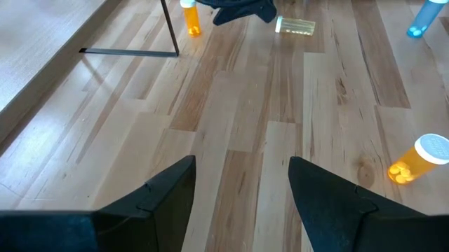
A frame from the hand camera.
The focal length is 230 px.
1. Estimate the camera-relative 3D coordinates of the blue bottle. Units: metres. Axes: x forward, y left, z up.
[0.336, -0.297, 0.169]
